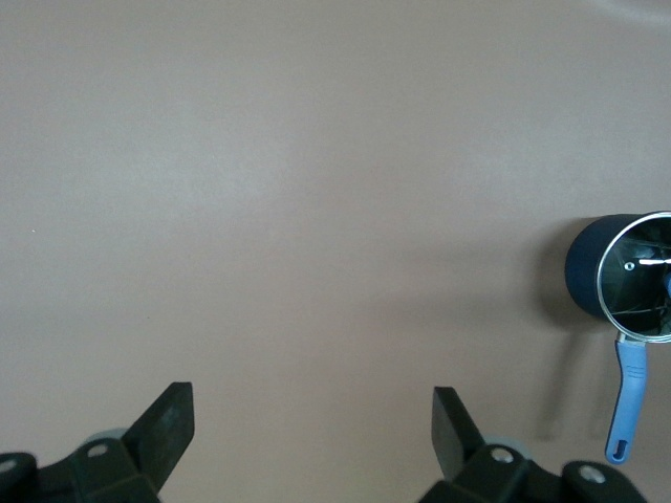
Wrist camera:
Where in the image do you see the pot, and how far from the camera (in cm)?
(613, 275), 56.6 centimeters
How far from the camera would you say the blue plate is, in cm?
Can't see any blue plate
